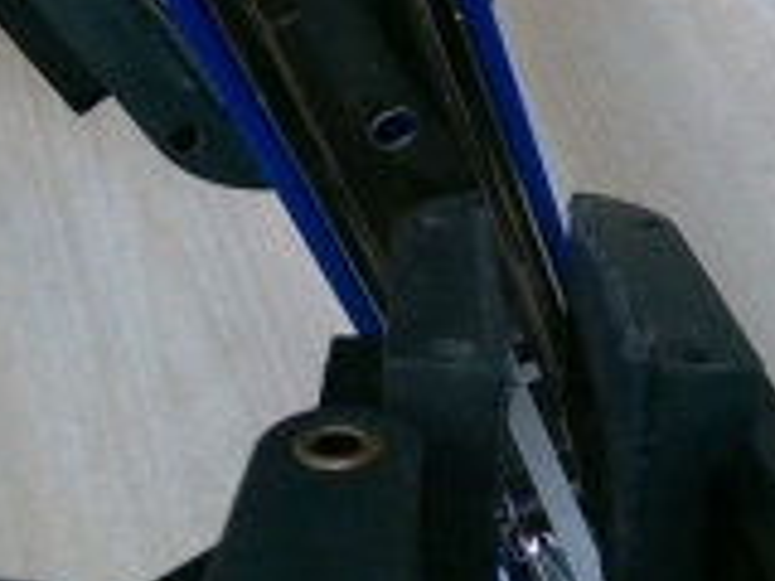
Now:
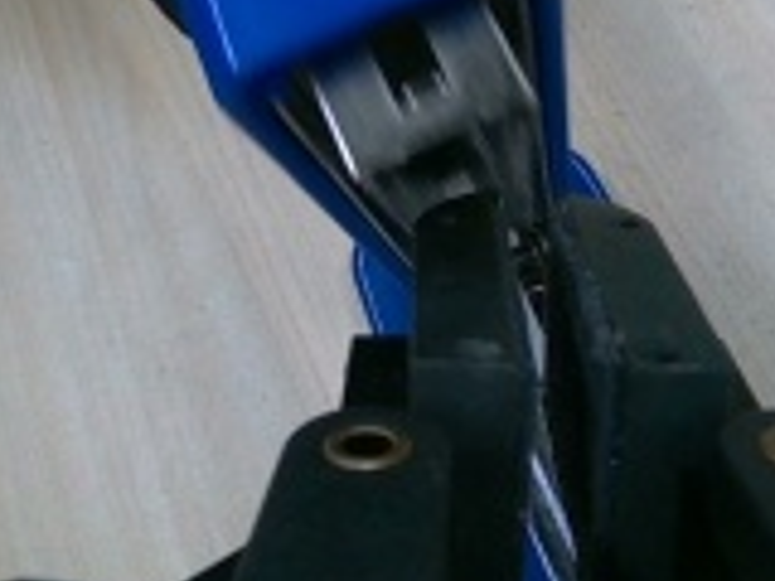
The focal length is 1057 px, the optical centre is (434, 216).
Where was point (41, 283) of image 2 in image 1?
[43, 448]
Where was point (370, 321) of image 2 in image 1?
hidden
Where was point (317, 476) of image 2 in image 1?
on the gripper
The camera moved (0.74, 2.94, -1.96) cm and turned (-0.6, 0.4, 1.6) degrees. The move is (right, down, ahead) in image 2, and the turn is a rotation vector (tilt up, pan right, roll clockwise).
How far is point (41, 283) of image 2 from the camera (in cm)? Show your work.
In image 1: (43, 448)
Lens distortion: small
Corrected for the turn = (43, 448) rotated by (0.6, -0.4, -1.6) degrees = (42, 448)
Parallax in y = 448 - 283 = 165 px
Pixels from centre = 448 - 216 = 232 px
Depth = (focal length * move down - pixels from centre * move ahead) / parallax = (1057 * 2.94 - 232 * (-1.96)) / 165 = (3107.58 - (-454.72)) / 165 = 3562.3 / 165 = 21.6 cm
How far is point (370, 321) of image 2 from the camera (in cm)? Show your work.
In image 1: hidden, so can't triangulate
Estimated depth ≈ 19.8 cm
